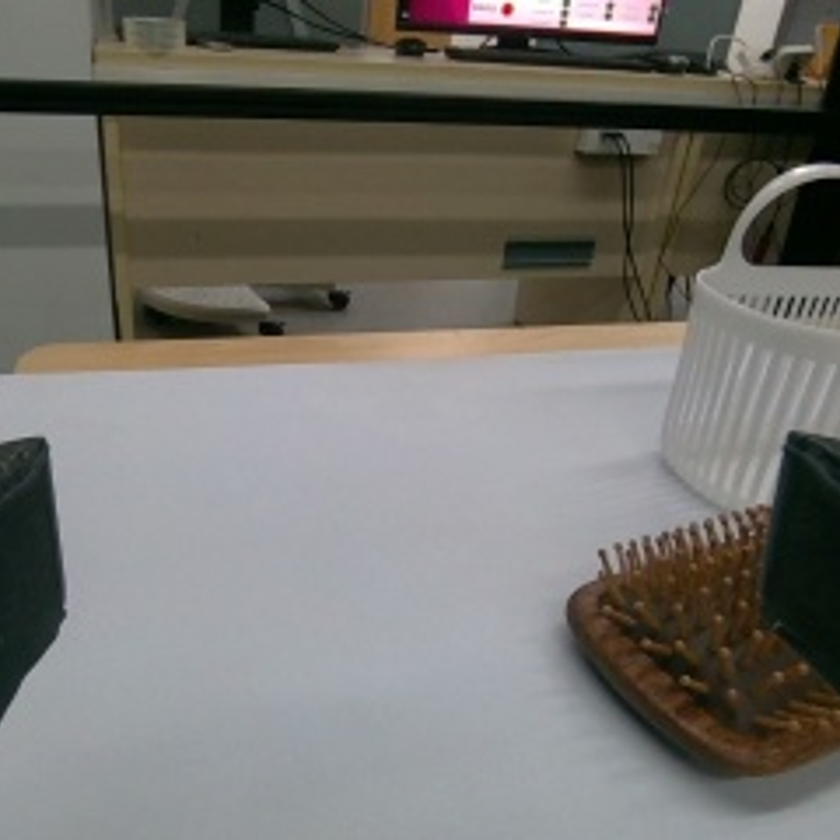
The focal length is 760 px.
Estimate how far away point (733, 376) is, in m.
0.318
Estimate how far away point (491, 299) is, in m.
2.296
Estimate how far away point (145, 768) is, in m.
0.210
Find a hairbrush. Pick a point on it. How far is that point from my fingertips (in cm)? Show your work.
Where the fingertips would meet: at (395, 470), depth ≈ 11.4 cm
Hairbrush: at (687, 656), depth ≈ 23.2 cm
Forward = object depth - fingertip depth = 23.2 - 11.4 = 11.8 cm
Right of the fingertips ≈ 10.0 cm
Down from the fingertips ≈ 6.5 cm
Distance = sqrt(forward^2 + right^2 + down^2) = sqrt(11.8^2 + 10.0^2 + 6.5^2) = 16.8 cm
